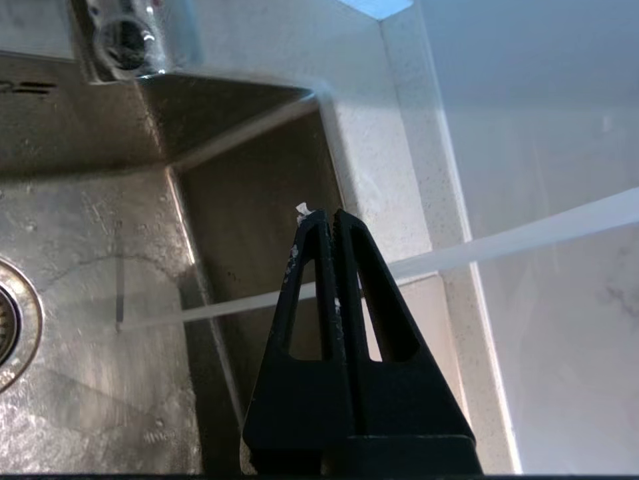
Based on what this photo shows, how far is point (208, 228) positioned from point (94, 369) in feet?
0.607

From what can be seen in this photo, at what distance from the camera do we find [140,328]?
0.433 meters

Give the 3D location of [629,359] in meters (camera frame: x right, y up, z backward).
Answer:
(0.335, -0.129, -0.483)

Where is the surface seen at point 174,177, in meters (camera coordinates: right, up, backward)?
(-0.167, 0.071, -0.483)

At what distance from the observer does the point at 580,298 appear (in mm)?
492

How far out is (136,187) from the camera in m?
0.460

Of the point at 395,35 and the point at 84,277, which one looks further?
the point at 395,35

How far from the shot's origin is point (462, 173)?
1.696 feet

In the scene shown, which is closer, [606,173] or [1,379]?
[1,379]

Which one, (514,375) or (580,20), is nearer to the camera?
(580,20)

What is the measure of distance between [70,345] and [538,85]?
1.745 ft

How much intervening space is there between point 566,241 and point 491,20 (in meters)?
0.251

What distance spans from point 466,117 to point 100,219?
0.414 metres

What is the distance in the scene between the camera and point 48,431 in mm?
349

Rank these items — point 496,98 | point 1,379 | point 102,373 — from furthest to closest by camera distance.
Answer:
1. point 496,98
2. point 102,373
3. point 1,379

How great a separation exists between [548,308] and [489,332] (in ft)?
0.241

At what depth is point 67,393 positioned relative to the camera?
14.42 inches

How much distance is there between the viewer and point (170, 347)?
1.489 feet

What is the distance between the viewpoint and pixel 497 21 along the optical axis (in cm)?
46.7

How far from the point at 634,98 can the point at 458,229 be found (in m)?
0.210

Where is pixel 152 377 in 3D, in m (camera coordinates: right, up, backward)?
(-0.174, -0.142, -0.431)

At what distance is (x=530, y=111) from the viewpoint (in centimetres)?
47.3

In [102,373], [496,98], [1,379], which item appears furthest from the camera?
[496,98]
